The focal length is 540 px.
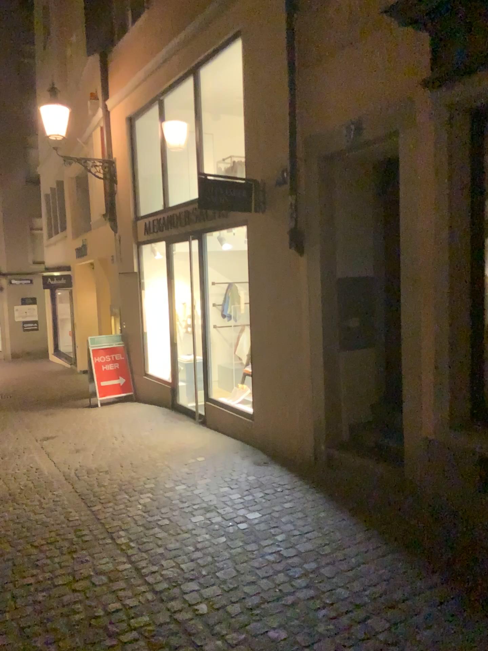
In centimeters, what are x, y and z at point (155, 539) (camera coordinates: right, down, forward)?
(-60, 150, 367)

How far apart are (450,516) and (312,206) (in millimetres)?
2682

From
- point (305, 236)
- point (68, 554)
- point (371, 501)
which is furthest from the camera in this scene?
point (305, 236)

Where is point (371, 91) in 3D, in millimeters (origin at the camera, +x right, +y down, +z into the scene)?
(950, -1681, 4004)

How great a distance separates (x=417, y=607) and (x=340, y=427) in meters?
2.27

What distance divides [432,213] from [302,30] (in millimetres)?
2176

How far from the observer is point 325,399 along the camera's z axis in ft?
15.8

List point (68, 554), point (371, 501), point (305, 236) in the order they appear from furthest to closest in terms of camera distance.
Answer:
point (305, 236), point (371, 501), point (68, 554)

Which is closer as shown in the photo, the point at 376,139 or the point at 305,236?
the point at 376,139

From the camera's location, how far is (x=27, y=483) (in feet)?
15.9

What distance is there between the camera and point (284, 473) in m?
4.86

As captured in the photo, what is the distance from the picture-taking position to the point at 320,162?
15.2 ft

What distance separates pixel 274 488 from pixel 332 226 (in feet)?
7.54

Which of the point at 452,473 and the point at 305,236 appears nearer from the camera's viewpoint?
the point at 452,473

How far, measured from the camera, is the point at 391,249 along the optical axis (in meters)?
4.90

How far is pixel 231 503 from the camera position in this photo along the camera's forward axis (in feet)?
13.9

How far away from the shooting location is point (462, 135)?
133 inches

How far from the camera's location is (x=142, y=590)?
3.03m

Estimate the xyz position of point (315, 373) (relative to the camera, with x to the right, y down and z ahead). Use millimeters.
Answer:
(653, 501, 4879)

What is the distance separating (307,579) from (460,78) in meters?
3.11

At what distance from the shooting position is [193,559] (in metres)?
3.34

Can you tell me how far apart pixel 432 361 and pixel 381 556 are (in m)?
1.32
